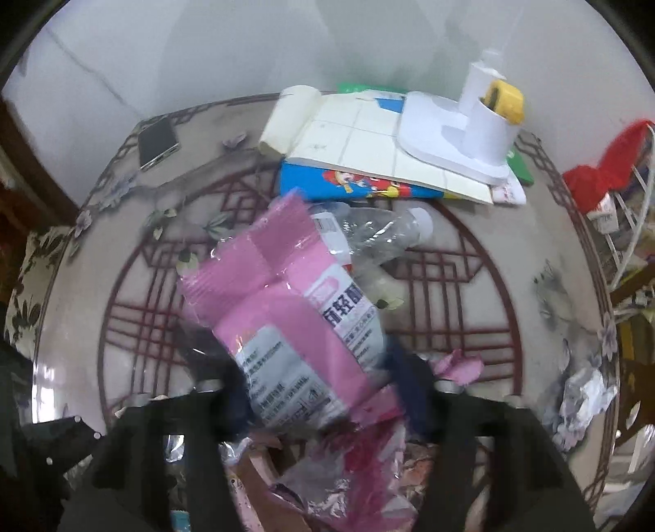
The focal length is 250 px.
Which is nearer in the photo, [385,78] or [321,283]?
[321,283]

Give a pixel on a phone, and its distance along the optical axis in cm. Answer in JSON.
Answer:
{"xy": [158, 141], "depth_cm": 31.8}

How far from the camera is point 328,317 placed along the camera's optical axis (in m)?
0.099

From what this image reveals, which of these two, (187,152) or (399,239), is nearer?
(399,239)

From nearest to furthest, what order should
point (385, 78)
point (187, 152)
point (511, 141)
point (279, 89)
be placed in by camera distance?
1. point (511, 141)
2. point (187, 152)
3. point (385, 78)
4. point (279, 89)

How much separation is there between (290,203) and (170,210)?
234 mm

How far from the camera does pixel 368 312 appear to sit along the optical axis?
0.104 m

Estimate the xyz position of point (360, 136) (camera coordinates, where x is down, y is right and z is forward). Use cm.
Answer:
(-16.1, 3.7, 25.6)

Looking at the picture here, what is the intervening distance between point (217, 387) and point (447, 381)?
0.079m

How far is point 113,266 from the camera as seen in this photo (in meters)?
0.224

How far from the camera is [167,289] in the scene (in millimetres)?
211

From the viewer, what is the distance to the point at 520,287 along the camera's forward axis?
0.668 feet

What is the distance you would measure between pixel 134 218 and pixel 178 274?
0.135 m

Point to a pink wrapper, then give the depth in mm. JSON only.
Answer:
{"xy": [295, 311], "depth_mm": 97}

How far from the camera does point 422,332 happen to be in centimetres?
19.1

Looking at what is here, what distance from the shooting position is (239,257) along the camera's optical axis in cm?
9.6

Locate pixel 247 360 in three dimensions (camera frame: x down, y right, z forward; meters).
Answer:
(0.032, -0.030, 0.088)

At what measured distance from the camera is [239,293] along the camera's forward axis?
9.6 centimetres

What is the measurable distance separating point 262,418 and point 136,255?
0.831ft

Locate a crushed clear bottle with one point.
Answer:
[381,237]

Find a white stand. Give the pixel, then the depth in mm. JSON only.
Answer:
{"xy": [467, 131], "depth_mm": 219}
